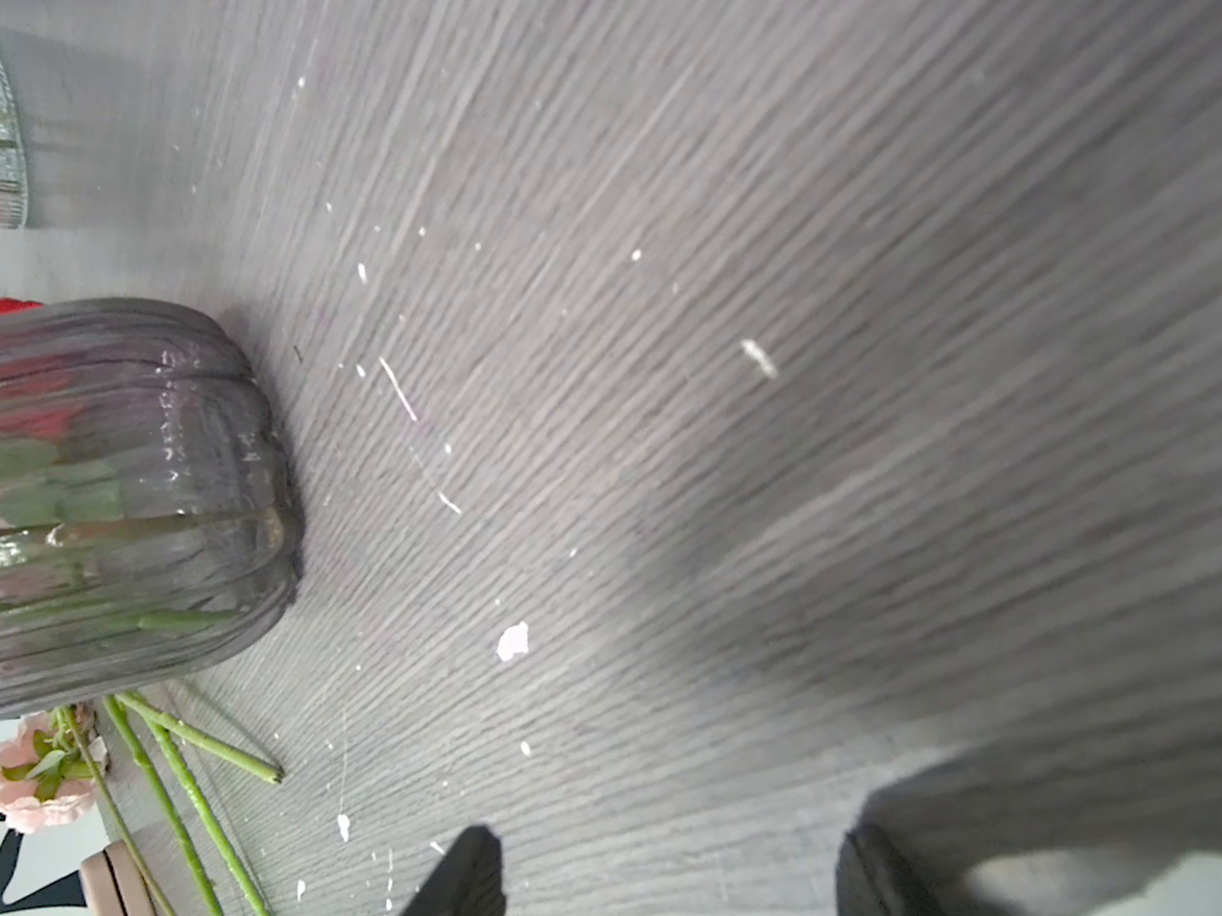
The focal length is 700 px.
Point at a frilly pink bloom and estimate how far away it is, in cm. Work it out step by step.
Location: (41, 802)
Edges: (4, 741), (60, 824)
Apparent size = √((60 - 4)² + (824 - 741)²) = 100 px
True size ≈ 7.1 cm
Distance from the camera = focal length · true size / apparent size = 700 · 7.1 / 100 = 49.7 cm
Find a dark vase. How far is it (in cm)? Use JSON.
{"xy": [5, 502], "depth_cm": 15.5}
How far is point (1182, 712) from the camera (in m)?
0.07
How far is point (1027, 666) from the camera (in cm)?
7.5
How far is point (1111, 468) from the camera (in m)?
0.07
